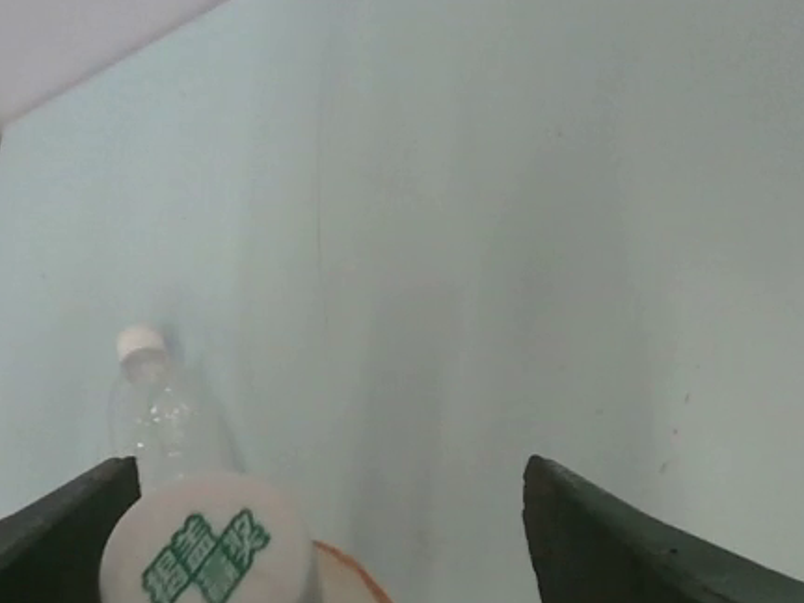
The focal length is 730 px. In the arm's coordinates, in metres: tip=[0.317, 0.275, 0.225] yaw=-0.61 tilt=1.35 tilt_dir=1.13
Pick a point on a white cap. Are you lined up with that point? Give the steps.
White cap: at (209, 577)
Going straight down, the gripper lands at: (632, 590)
Error right in the image: about 0.010 m, after correcting for the viewing angle (in raw pixels, the point is left of the landing spot)
Error up in the image: about -0.027 m
Image right, in the arm's axes = (cos(yaw), sin(yaw)) = (cos(-0.61), sin(-0.61)) = (0.820, -0.573)
Image up, in the arm's axes = (-sin(yaw), cos(yaw)) = (0.573, 0.820)
Move = error right * image right + error up * image up = 0.010 * (0.820, -0.573) + (-0.027) * (0.573, 0.820) = (-0.007, -0.028) m
New position = tip + move = (0.317, 0.275) + (-0.007, -0.028) = (0.310, 0.247) m
Distance to move = sqrt((-0.007)^2 + (-0.028)^2) = 0.029 m
Lined up (within 0.02 m)? 0.029 >= 0.02, so no
